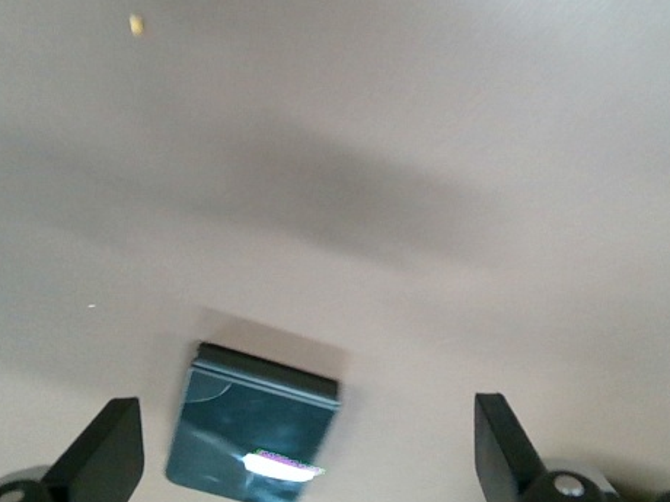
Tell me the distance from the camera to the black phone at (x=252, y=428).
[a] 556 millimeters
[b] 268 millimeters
[b] 268 millimeters
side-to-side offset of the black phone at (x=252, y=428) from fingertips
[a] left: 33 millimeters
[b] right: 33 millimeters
[a] left: 33 millimeters
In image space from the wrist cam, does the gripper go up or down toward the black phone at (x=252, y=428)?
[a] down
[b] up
[a] down
